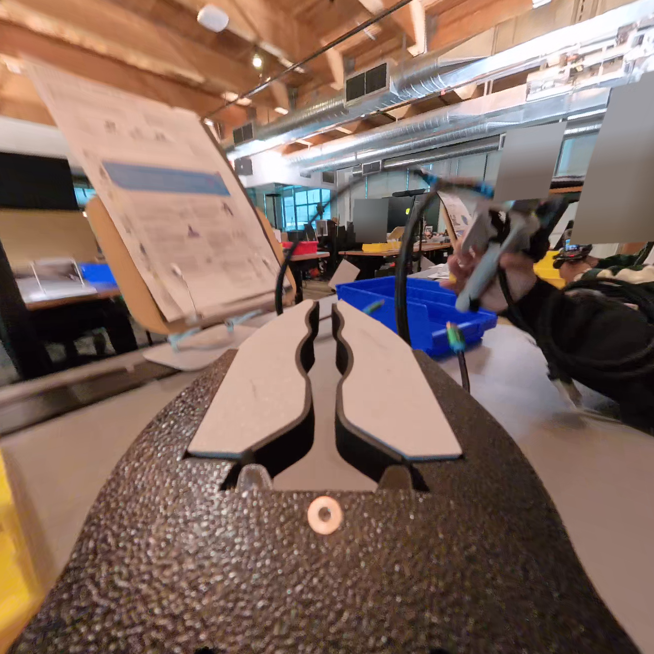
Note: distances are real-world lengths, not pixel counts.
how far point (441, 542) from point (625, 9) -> Somewhere around 13.8 feet.
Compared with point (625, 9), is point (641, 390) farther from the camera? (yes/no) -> No.
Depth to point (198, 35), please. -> About 11.7 feet from the camera.
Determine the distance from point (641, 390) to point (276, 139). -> Approximately 19.4 feet.
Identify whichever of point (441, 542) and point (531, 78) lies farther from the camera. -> point (531, 78)
